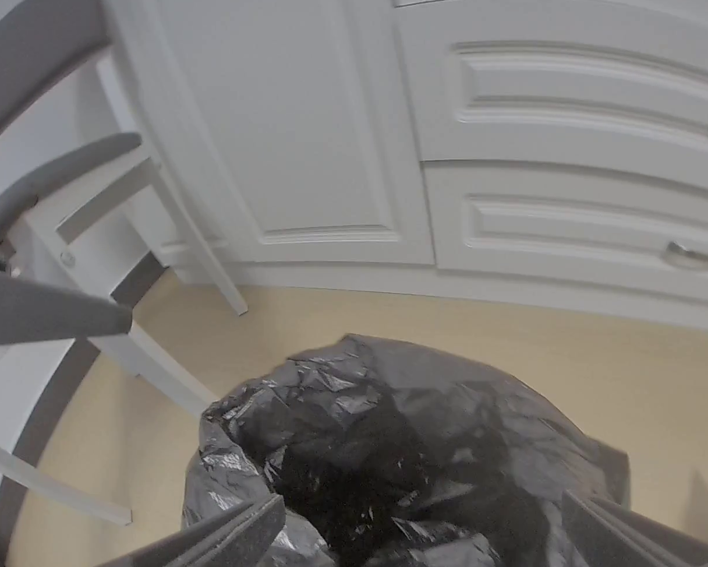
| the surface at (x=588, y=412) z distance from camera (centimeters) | 30.6 |
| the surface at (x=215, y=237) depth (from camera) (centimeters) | 67.5 |
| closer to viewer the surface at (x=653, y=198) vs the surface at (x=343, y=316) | surface at (x=653, y=198) |
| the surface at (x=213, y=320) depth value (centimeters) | 72.8 |
